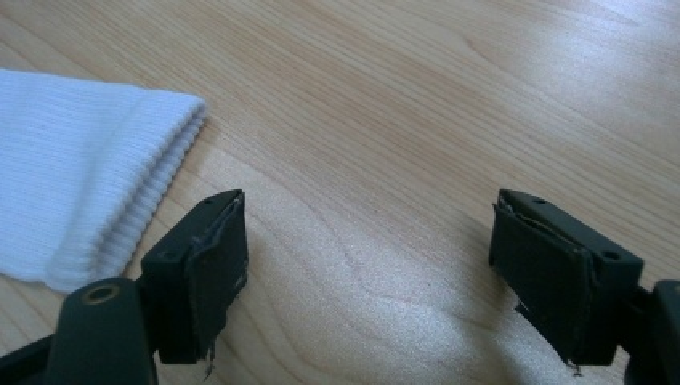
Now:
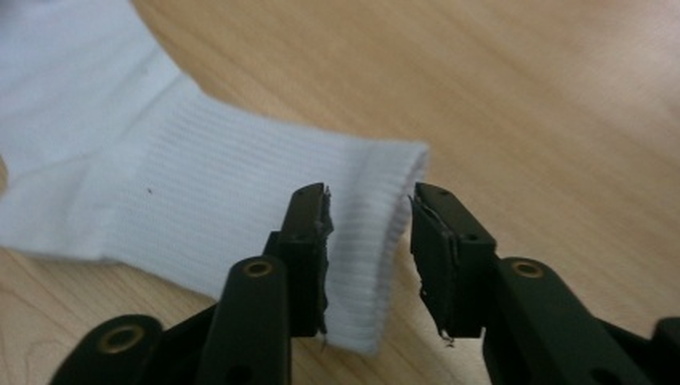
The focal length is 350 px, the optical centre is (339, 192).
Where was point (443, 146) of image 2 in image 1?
[238, 90]
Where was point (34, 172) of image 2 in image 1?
out of view
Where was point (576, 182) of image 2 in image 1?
[373, 113]
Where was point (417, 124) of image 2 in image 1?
[214, 72]
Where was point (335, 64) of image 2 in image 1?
[138, 23]
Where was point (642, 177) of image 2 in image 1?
[439, 103]
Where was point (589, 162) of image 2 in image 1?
[388, 94]
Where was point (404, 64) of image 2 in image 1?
[211, 19]
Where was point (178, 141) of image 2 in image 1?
out of view
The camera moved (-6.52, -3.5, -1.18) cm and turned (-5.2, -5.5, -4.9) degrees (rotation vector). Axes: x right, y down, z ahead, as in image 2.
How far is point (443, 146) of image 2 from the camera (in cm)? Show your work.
Match in image 1: (238, 90)
Lens distortion: small
Corrected for the turn = (238, 90) rotated by (5.2, 5.5, 4.9) degrees = (281, 50)
Shift in x = 281 - 443 = -162 px
Pixels from centre = 281 - 339 = -58 px
Depth = (focal length * move right - pixels from centre * move ahead) / shift = (350 * (-6.52) - (-58) * (-1.18)) / (-162) = (-2282 - 68.44) / (-162) = -2350.44 / (-162) = 14.5 cm
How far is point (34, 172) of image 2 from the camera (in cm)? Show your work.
Match in image 1: out of view, so can't triangulate
Estimated depth: about 13.0 cm
